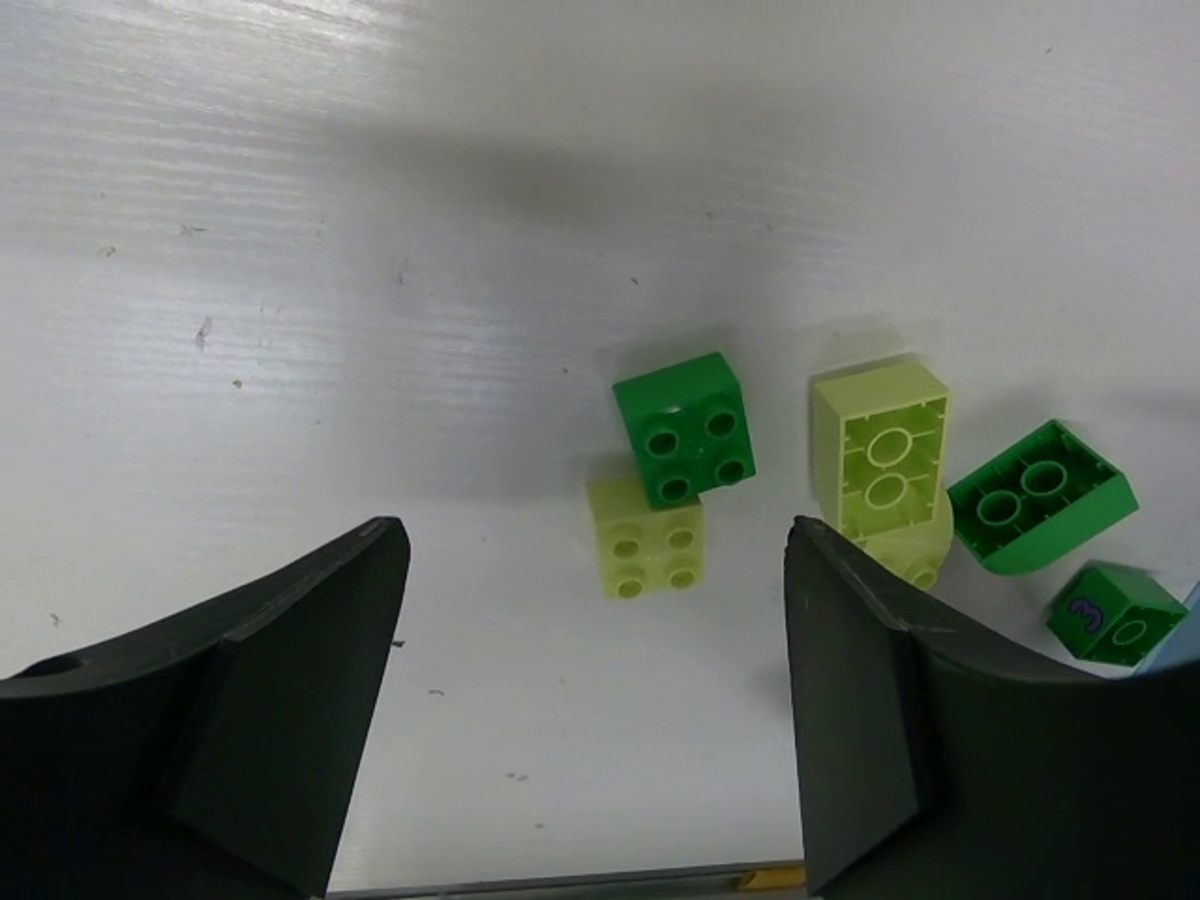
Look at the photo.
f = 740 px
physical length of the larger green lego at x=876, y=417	2 inches
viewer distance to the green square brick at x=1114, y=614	11 inches
